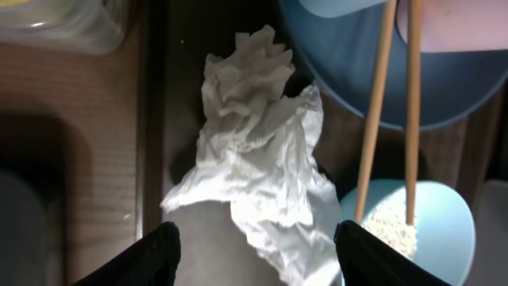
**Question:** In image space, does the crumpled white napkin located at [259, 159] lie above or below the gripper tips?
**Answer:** above

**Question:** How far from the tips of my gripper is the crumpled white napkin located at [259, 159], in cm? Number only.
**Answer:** 6.5

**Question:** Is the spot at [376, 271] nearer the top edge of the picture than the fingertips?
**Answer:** no

